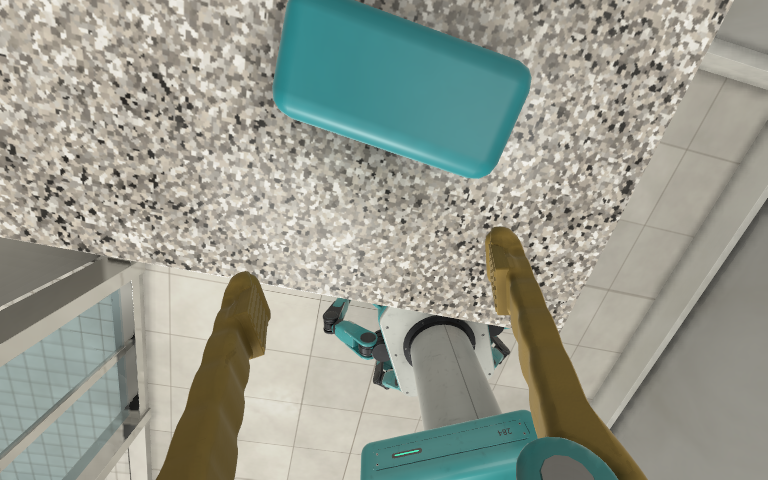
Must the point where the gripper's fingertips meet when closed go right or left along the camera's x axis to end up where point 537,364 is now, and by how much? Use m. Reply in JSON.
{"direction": "right", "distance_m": 0.049}

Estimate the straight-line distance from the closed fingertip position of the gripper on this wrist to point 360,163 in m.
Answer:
0.12

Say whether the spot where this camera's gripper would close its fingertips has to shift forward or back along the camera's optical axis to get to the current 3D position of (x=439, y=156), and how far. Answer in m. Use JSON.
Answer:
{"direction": "forward", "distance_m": 0.020}

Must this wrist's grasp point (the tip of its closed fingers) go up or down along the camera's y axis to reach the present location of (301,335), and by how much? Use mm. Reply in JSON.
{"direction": "down", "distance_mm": 400}

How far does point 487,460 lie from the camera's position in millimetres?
445

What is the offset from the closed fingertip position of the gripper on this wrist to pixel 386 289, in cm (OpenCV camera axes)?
(0.8, 2.9, 12.6)

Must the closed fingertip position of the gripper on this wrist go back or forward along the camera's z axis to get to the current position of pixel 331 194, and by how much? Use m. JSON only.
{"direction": "forward", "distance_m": 0.090}

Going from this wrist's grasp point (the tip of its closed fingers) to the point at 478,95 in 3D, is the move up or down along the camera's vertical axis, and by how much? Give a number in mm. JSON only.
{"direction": "up", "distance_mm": 104}

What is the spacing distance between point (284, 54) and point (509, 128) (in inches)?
5.59

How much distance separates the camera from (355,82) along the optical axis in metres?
0.18

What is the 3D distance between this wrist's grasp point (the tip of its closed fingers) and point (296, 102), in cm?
11.5

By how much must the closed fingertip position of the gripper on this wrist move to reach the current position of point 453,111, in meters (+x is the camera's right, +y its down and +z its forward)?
(0.047, -0.096, 0.009)

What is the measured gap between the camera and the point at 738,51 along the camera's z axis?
906mm

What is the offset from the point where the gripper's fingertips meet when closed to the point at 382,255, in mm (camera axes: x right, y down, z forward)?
(4, -5, 113)

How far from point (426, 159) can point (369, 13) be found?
8.7 centimetres

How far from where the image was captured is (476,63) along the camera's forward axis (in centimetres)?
17.6

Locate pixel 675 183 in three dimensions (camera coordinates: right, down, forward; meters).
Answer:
(1.107, -0.214, 1.169)

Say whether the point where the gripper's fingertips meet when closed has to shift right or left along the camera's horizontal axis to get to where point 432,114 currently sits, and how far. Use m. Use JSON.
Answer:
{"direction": "right", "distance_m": 0.035}

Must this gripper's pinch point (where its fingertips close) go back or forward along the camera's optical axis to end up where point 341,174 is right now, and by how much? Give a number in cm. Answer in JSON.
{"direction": "forward", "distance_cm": 8.4}

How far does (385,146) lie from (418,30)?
6.6cm
